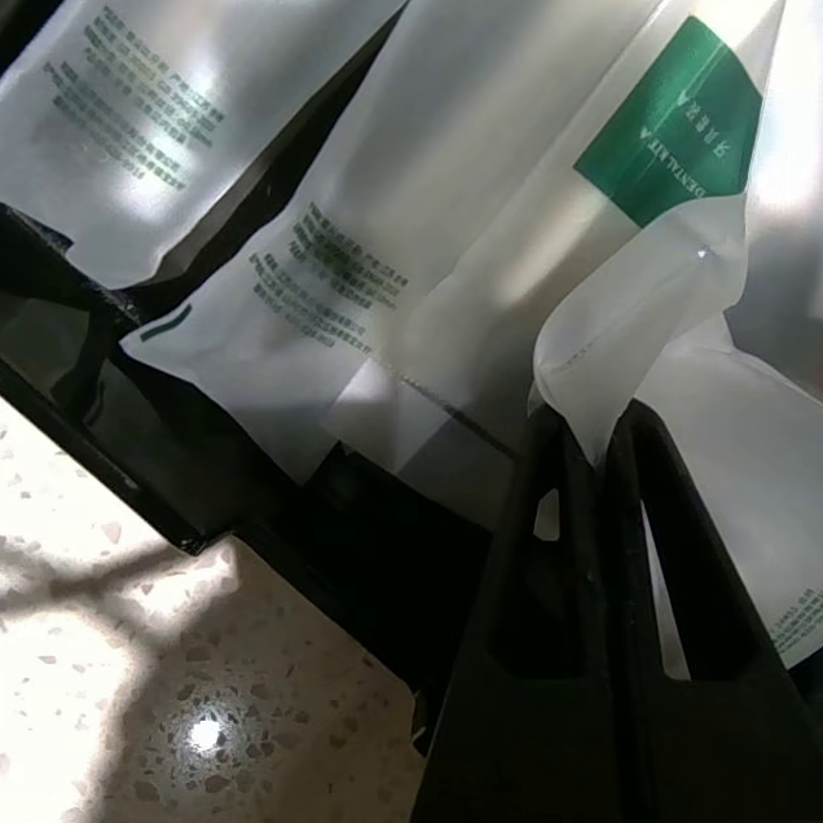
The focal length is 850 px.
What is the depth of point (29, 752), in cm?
18.5
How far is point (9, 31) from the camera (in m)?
0.130
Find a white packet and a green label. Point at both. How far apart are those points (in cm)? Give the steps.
White packet: at (162, 78), depth ≈ 13.1 cm
Green label: at (668, 155), depth ≈ 13.5 cm
Offset in the image plane ≈ 8.0 cm
Depth offset = 13.5 - 13.1 = 0.4 cm
Straight-line distance = √(offset in the image plane² + depth offset²) = √(8.0² + 0.4²) = 8.0 cm
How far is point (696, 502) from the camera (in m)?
0.108
